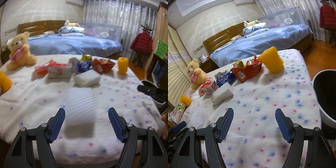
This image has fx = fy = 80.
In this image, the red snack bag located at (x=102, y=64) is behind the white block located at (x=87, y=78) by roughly 4.0 inches.
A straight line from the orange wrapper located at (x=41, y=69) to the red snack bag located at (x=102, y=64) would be 11.0 inches long.
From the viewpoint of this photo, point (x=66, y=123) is 6.5 inches away.
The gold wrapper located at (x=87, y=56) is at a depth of 15.9 inches.
